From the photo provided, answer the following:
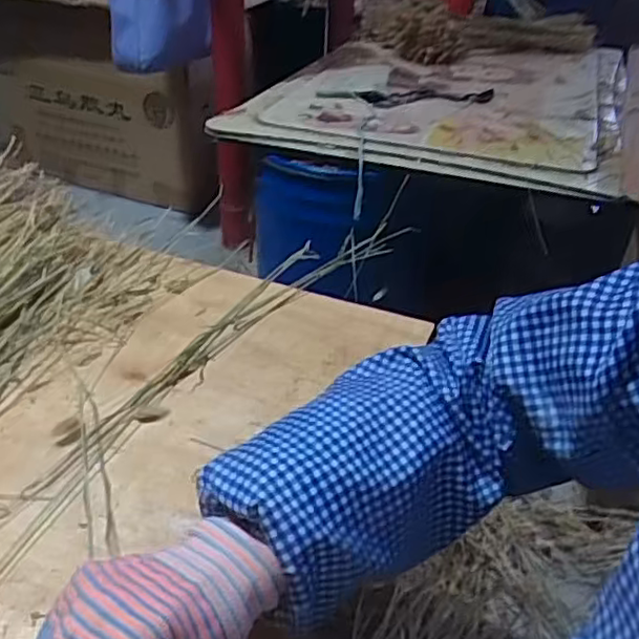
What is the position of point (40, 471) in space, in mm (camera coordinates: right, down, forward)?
(-202, 110, 495)

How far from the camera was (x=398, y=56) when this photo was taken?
169.6cm

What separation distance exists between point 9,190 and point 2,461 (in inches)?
14.74

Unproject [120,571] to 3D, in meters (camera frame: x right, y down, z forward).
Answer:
(-0.094, 0.118, 0.323)

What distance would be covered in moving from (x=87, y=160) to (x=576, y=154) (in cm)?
148.3

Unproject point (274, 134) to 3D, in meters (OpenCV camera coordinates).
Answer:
(-0.081, -0.329, 1.223)

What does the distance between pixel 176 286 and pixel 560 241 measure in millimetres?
1073

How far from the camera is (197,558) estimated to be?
0.343 m

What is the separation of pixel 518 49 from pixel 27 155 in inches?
58.02

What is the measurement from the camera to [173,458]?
20.18 inches

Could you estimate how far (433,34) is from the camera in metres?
1.692

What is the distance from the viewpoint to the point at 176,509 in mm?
476

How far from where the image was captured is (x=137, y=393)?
0.560 metres

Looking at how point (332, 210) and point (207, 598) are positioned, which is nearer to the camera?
point (207, 598)

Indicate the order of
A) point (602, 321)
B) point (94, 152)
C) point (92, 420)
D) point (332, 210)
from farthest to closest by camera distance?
point (94, 152)
point (332, 210)
point (92, 420)
point (602, 321)

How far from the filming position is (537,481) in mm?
479

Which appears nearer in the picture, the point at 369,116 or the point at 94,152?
the point at 369,116

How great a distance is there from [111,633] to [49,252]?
1.574ft

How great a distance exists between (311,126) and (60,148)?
1.155 m

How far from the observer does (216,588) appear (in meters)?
0.326

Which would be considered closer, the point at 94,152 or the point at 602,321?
the point at 602,321

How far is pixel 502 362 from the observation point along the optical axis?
0.408 metres

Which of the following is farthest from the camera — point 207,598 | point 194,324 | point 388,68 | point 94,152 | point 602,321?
point 94,152
